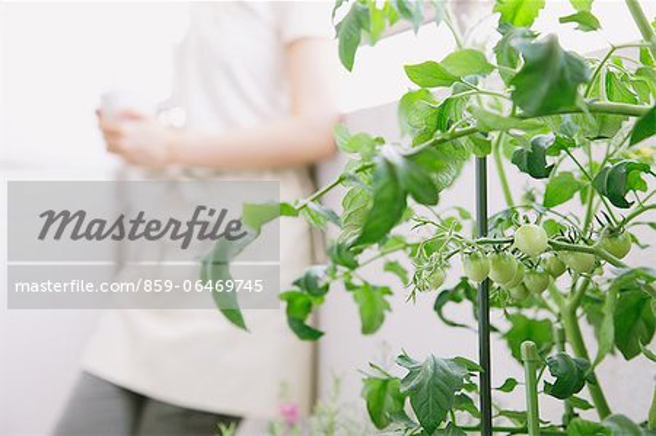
How far off is the unripe tomato cluster @ x=534, y=263 from the green leaf @ x=382, y=204? (Unit: cm)
Answer: about 33.8 cm
The green leaf @ x=382, y=204 — depth? (Unit: cm)
Answer: about 98.7 cm
